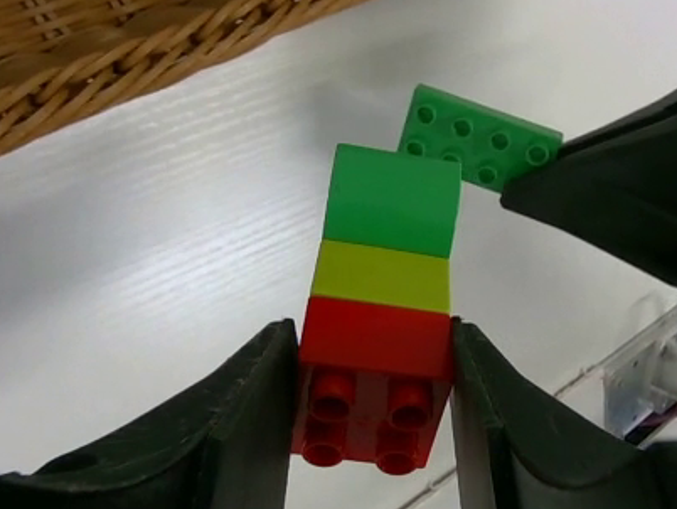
the spot at pixel <511, 369> distance from lens	11 centimetres
z offset the spot at pixel <576, 75> from the spot at pixel <243, 225>	10 centimetres
the spot at pixel <42, 228> z-depth	27 centimetres
the spot at pixel <413, 250> camera range	16 centimetres
further back: the spot at pixel <133, 149> or the spot at pixel <191, 66>	the spot at pixel <133, 149>
